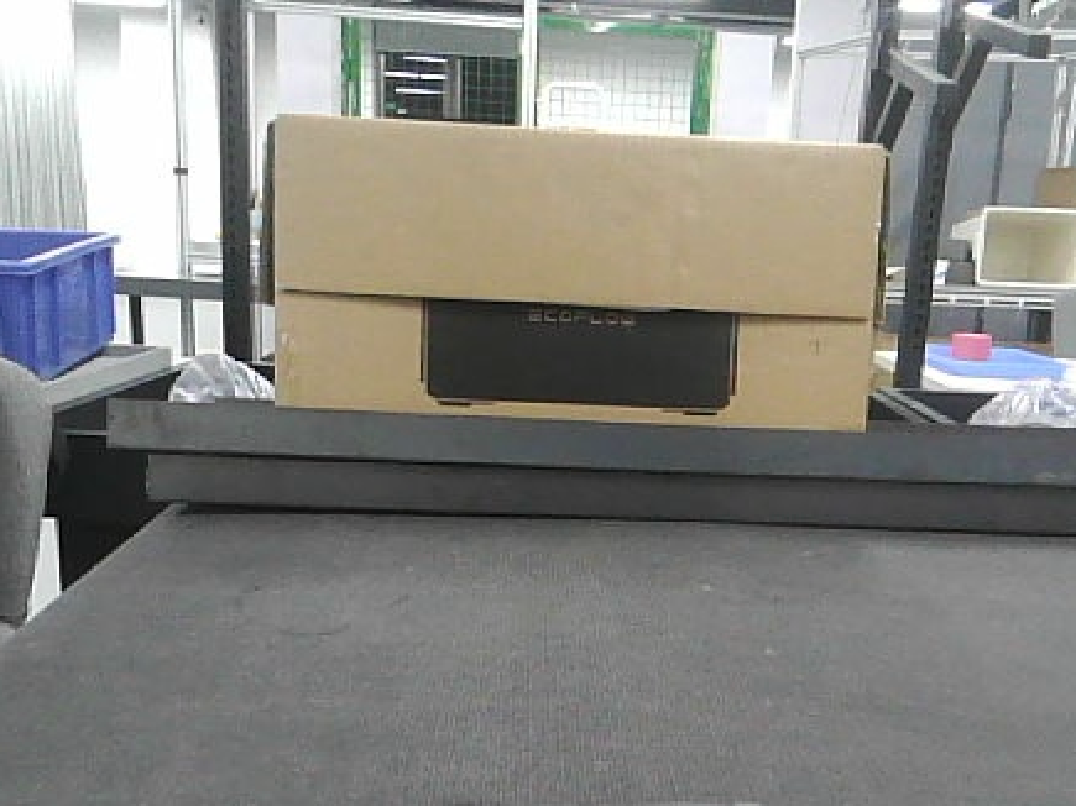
<question>Could you estimate how far the belt is from the camera (inches)? Leave out the unit.</question>
<answer>25.3</answer>
<question>Could you estimate how far the large cardboard box is from the camera (inches)? Leave out the unit.</question>
<answer>36.8</answer>
<question>Any idea how wide the large cardboard box is (inches)? Leave out the unit.</question>
<answer>8.5</answer>
